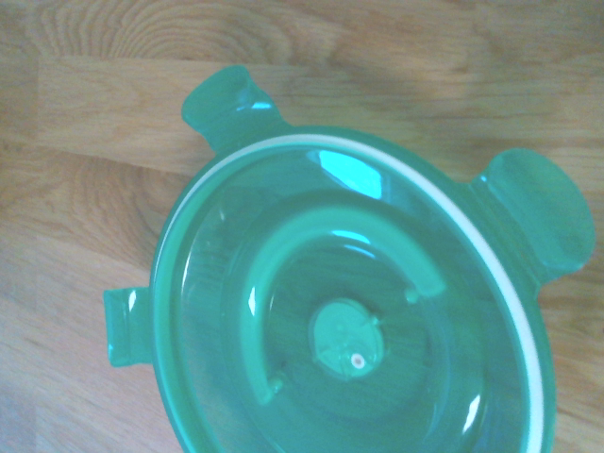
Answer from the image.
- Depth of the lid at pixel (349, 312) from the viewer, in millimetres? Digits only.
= 214
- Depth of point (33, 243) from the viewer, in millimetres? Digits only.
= 341
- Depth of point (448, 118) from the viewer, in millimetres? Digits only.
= 193
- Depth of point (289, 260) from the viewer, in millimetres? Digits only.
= 227
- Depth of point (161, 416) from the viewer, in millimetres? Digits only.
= 291
